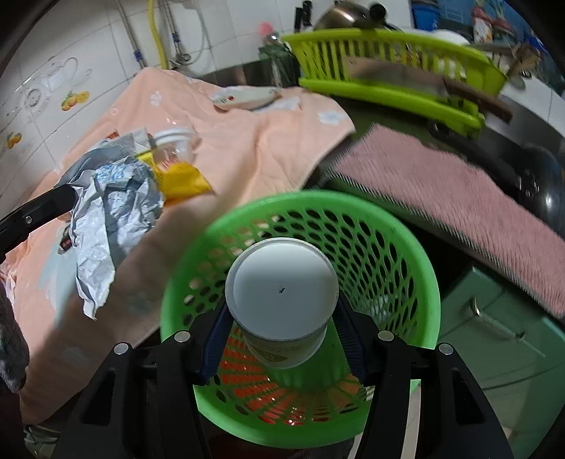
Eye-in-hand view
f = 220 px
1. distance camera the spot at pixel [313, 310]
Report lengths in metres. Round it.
0.09 metres
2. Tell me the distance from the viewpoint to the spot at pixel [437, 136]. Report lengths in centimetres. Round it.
21 centimetres
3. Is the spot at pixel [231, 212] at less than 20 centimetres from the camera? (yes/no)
No
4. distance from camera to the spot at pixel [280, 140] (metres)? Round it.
0.29 metres
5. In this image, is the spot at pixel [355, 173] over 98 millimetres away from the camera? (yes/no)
Yes
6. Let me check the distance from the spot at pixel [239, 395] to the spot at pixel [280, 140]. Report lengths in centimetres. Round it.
33 centimetres
